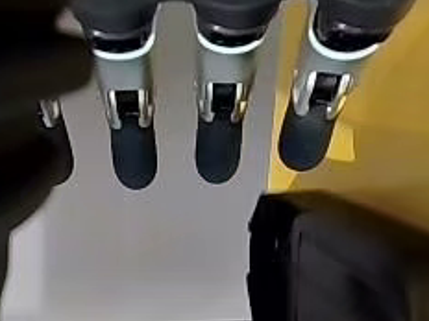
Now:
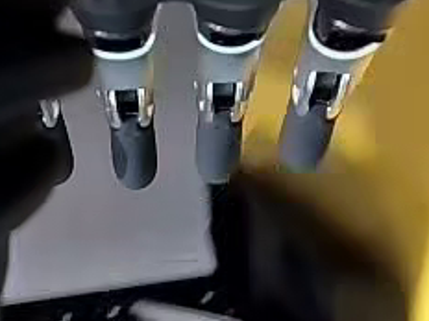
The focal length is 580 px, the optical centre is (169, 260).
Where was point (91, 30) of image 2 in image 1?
on the gripper
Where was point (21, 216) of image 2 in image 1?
on the gripper
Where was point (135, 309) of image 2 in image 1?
out of view
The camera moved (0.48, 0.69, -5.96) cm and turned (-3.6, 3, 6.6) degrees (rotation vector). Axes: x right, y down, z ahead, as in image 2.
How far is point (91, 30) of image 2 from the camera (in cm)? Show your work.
Same point in image 1: it moves with the camera, so can't triangulate
Depth by eye: about 12.9 cm
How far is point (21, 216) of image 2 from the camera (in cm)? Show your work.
Same point in image 1: it moves with the camera, so can't triangulate
Depth by eye: about 6.1 cm
